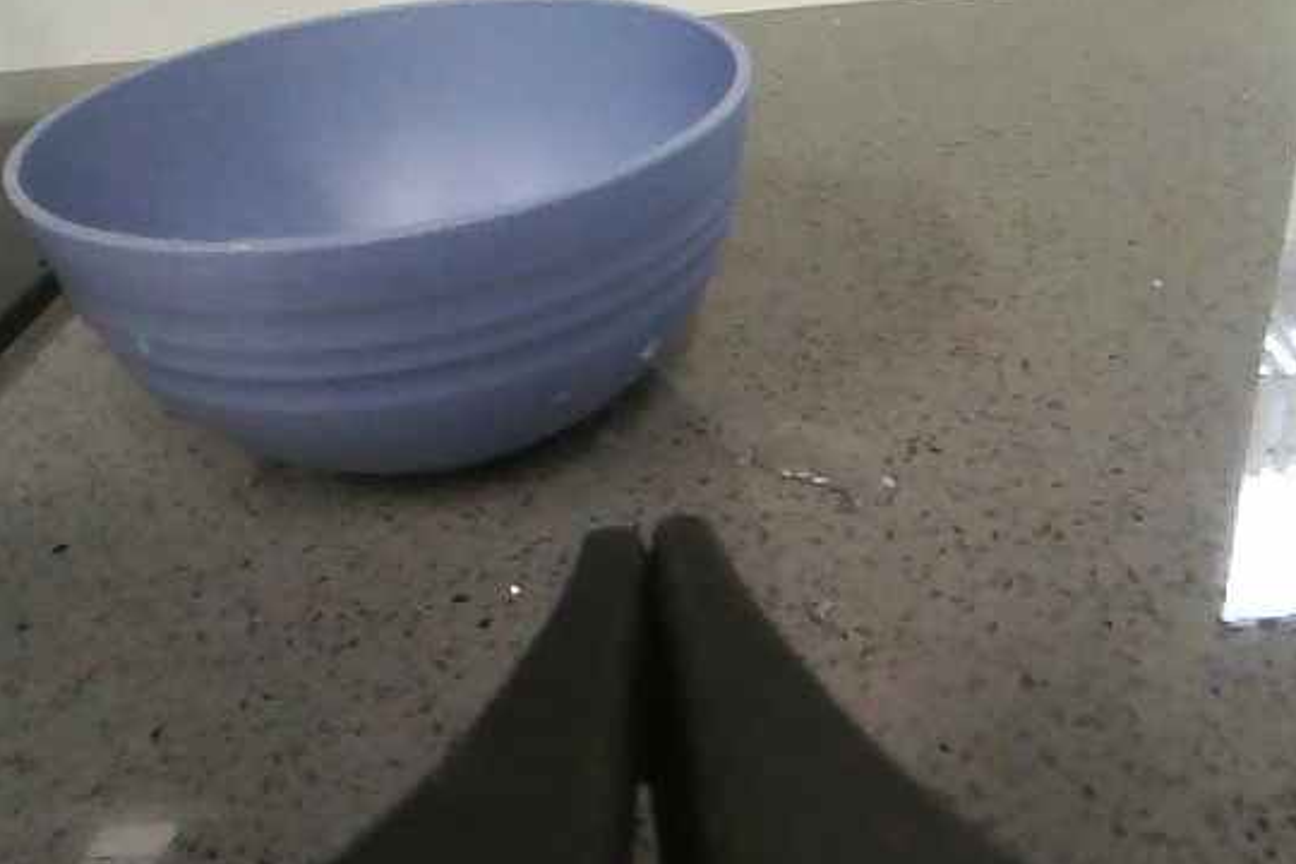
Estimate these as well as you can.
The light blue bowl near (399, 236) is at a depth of 189 mm.
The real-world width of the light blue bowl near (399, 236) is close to 123 mm.
